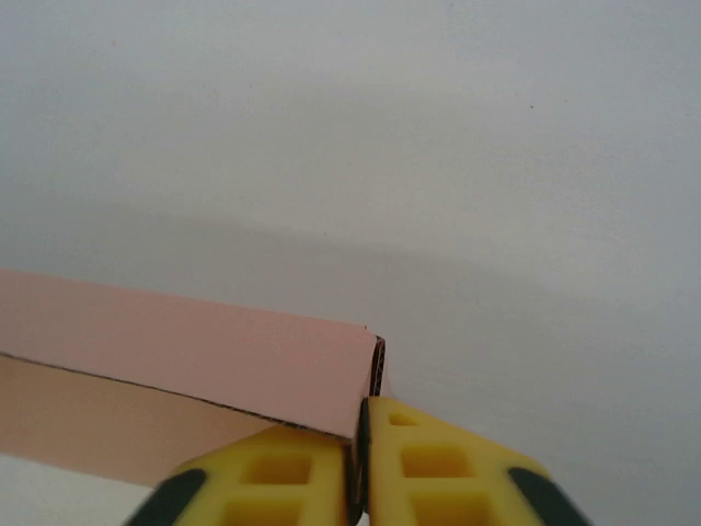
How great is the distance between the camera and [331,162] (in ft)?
0.838

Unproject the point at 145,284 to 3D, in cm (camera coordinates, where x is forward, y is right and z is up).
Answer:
(23.2, -11.3, -1.2)

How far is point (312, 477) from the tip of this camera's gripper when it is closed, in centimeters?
3.2

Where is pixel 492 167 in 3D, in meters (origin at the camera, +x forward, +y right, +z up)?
(0.244, 0.080, 0.055)

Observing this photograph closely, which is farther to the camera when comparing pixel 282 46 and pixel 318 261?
pixel 282 46

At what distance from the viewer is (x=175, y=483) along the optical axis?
6.1 cm

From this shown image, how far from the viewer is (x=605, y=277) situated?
0.211m

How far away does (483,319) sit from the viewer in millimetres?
208

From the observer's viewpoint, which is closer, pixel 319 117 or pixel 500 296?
pixel 500 296

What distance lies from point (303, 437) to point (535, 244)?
0.184m

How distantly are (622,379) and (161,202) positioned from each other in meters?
0.260

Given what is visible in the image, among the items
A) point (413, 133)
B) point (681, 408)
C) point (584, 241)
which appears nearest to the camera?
point (681, 408)

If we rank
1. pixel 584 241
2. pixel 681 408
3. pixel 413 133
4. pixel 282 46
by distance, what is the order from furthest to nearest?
pixel 282 46 > pixel 413 133 > pixel 584 241 > pixel 681 408

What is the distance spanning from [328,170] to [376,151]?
0.031 m

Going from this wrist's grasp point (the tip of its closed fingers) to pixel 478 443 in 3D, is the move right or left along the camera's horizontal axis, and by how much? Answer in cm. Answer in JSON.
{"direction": "right", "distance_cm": 2.0}

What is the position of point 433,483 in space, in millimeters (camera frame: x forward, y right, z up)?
(60, 11, -31)

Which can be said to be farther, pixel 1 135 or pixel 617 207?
pixel 1 135

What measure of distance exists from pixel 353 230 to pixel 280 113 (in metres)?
0.100

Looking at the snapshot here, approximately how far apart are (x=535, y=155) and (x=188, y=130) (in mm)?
215

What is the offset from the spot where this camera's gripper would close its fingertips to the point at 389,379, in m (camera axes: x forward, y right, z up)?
(0.106, 0.016, -0.019)

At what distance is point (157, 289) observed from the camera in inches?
9.07

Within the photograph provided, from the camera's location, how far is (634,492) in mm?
173

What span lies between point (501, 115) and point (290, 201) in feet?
0.451

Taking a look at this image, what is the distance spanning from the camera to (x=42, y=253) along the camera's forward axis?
0.247m

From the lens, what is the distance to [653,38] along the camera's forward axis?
10.79 inches

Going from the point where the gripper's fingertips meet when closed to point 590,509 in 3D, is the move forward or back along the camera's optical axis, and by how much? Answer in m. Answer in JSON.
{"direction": "forward", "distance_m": 0.078}

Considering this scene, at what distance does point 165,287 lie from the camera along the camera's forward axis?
0.230m
